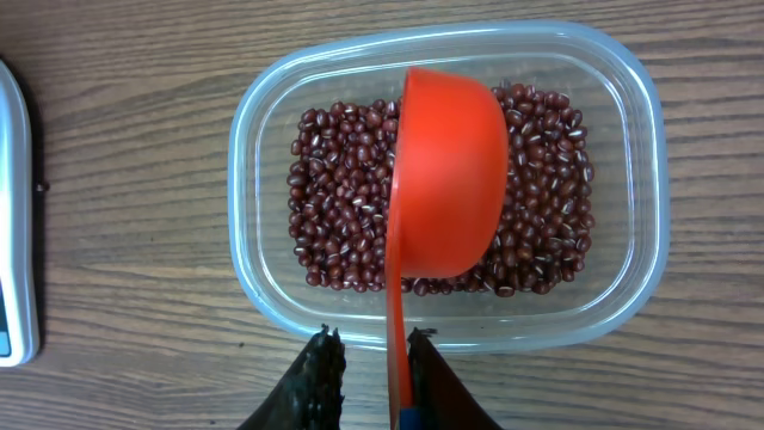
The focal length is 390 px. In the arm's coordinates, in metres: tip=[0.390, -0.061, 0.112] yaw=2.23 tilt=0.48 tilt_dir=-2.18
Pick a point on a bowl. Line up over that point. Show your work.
Bowl: at (558, 55)
Going straight down, the gripper lands at: (407, 295)
Gap right in the picture ≈ 0.058 m
Gap up in the picture ≈ 0.094 m
Picture right, in the arm's axes = (cos(yaw), sin(yaw)) = (cos(2.23), sin(2.23)) = (-0.612, 0.790)
Picture up, in the arm's axes = (-sin(yaw), cos(yaw)) = (-0.790, -0.612)
Move = gap right · picture right + gap up · picture up = 0.058 · (-0.612, 0.790) + 0.094 · (-0.790, -0.612) = (-0.110, -0.012) m
New position = tip + move = (0.390, -0.061) + (-0.110, -0.012) = (0.280, -0.073) m
Length of the move = √((-0.110)² + (-0.012)²) = 0.111 m
Lined up before moving (within 0.02 m)? 0.111 ≥ 0.02, so no
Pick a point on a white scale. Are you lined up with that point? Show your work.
White scale: at (19, 336)
Going straight down, the gripper lands at: (407, 295)
Gap right in the picture ≈ -0.244 m
Gap up in the picture ≈ -0.040 m
Picture right, in the arm's axes = (cos(yaw), sin(yaw)) = (cos(2.23), sin(2.23)) = (-0.612, 0.790)
Picture up, in the arm's axes = (-sin(yaw), cos(yaw)) = (-0.790, -0.612)
Move = gap right · picture right + gap up · picture up = -0.244 · (-0.612, 0.790) + (-0.040) · (-0.790, -0.612) = (0.181, -0.168) m
New position = tip + move = (0.390, -0.061) + (0.181, -0.168) = (0.571, -0.229) m
Length of the move = √(0.181² + (-0.168)²) = 0.247 m
Lined up (within 0.02 m)? 0.247 ≥ 0.02, so no
